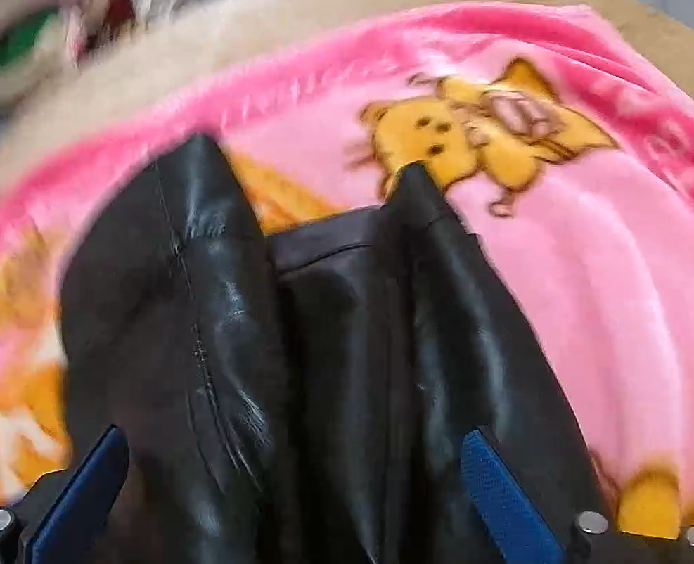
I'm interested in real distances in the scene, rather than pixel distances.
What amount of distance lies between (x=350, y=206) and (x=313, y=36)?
0.503m

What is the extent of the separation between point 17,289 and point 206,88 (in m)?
0.419

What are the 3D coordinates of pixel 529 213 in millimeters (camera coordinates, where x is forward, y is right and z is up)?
(281, 128, 49)

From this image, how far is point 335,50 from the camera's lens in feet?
1.797

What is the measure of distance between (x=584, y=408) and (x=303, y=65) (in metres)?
0.538

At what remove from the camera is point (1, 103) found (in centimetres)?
142.4

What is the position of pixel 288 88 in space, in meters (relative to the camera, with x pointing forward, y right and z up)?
(0.517, -0.070, 0.252)

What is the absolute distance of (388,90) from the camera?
44.1cm

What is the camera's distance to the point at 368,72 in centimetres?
48.2

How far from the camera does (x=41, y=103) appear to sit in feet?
4.787

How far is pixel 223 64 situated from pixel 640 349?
0.804m

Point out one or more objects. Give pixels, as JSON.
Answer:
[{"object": "leather", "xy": [227, 357]}]

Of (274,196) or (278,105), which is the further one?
(278,105)

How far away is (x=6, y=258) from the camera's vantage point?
0.535 metres

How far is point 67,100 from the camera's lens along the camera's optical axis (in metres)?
1.185

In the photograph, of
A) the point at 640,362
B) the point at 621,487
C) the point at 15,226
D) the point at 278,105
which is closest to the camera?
the point at 621,487

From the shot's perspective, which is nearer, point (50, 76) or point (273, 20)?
point (273, 20)

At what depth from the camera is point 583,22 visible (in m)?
0.408
